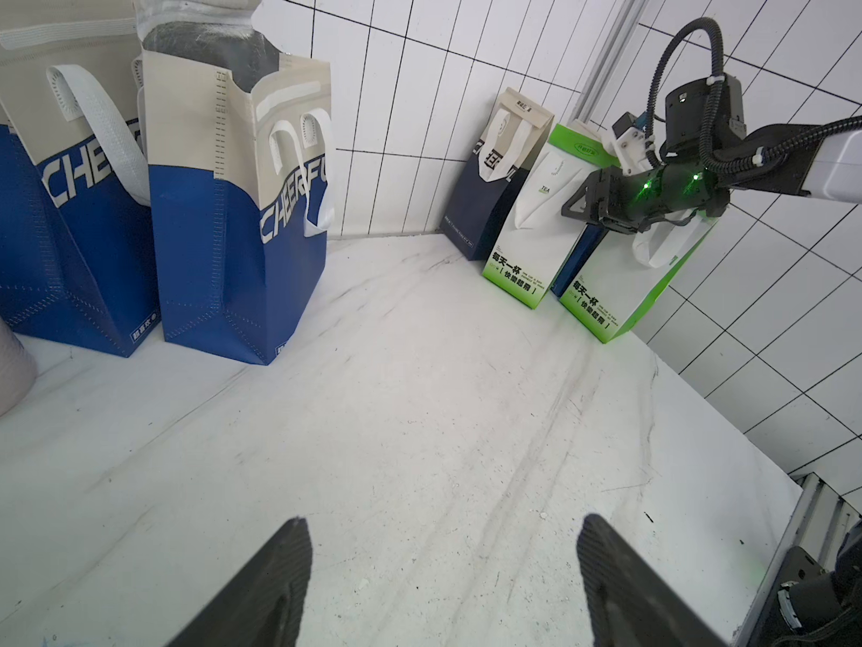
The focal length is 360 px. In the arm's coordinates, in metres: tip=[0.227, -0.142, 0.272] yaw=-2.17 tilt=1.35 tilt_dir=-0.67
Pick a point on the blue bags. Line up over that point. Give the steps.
Blue bags: at (229, 252)
Where the gripper would land: below the image
Gap right in the image ≈ -0.157 m
Gap up in the image ≈ 0.261 m
Image right, in the arm's axes = (cos(yaw), sin(yaw)) = (cos(-2.17), sin(-2.17)) = (-0.564, -0.826)
Image up, in the arm's axes = (-sin(yaw), cos(yaw)) = (0.826, -0.564)
Move = gap right × image right + gap up × image up = -0.157 × (-0.564, -0.826) + 0.261 × (0.826, -0.564) = (0.304, -0.018) m
Goal = tip + move = (0.227, -0.142) + (0.304, -0.018) = (0.531, -0.160) m
Distance to move = √(0.304² + (-0.018)²) = 0.305 m
Lined up before the move (within 0.02 m)? 0.305 ≥ 0.02, so no
